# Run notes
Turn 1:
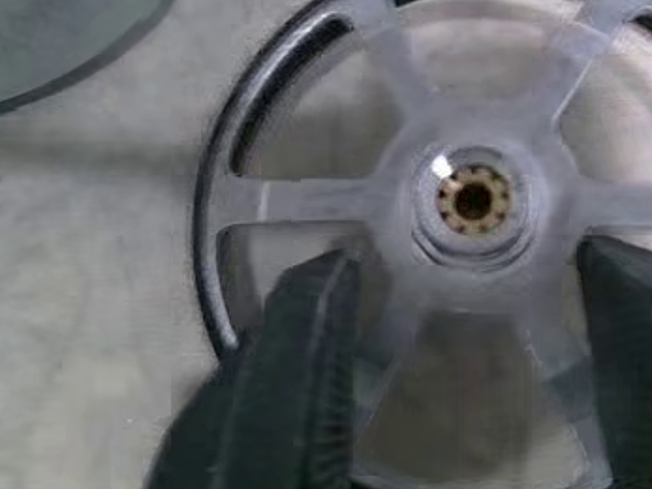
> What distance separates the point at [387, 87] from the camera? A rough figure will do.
The depth is 110 mm.
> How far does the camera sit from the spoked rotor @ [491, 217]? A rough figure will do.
Its depth is about 99 mm.
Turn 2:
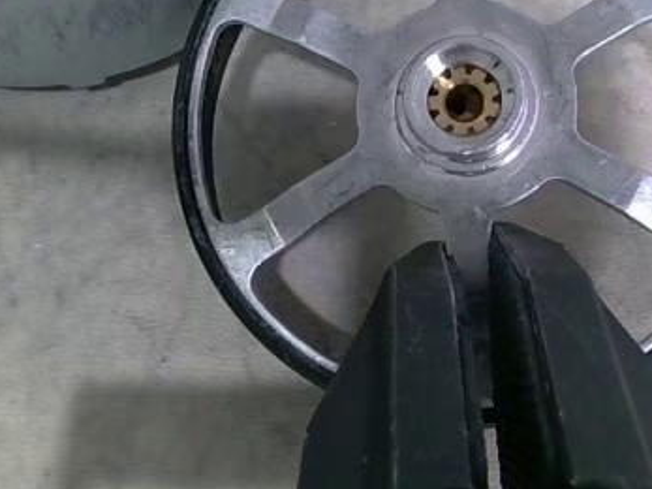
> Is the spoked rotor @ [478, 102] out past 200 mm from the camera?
No.
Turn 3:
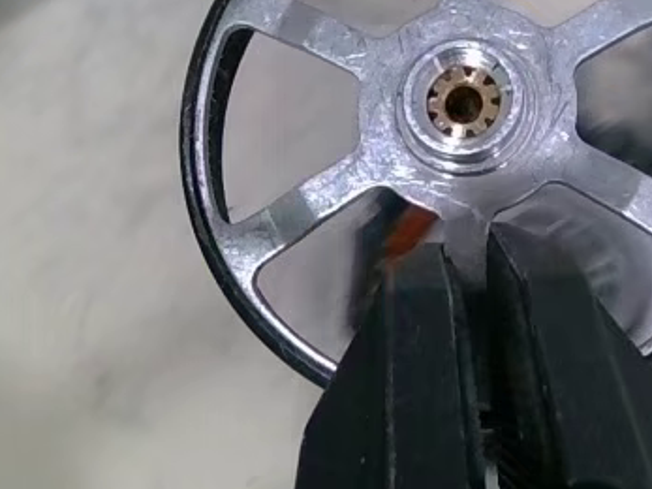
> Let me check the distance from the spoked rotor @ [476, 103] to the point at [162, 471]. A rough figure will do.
Best guess: 140 mm.
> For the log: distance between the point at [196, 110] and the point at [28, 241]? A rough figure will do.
Best guess: 172 mm.
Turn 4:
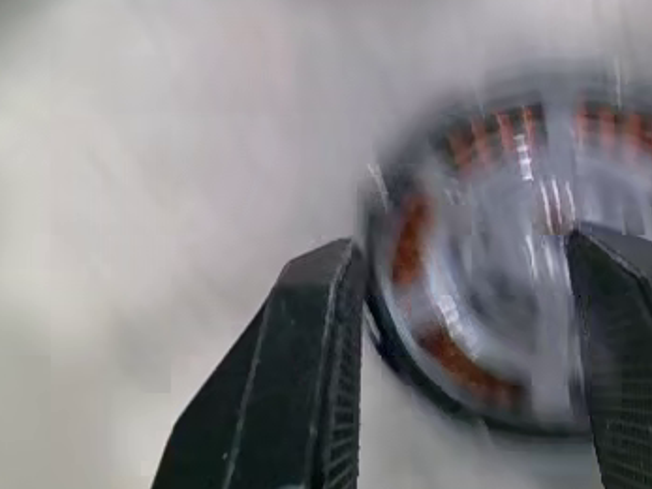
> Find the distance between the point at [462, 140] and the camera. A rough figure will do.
Close to 179 mm.
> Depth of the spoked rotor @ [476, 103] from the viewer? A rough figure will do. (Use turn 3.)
It's roughly 98 mm from the lens.
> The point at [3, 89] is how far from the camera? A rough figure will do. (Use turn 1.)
It's about 138 mm away.
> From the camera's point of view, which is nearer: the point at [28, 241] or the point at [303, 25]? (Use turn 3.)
The nearer one is the point at [303, 25].
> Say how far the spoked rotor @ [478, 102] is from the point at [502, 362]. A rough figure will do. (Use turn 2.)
Just about 40 mm.
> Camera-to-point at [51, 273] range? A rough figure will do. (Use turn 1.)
Its depth is about 129 mm.
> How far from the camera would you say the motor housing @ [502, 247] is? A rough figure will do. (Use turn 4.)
Around 168 mm.
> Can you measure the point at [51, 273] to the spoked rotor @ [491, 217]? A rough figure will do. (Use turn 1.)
Roughly 75 mm.
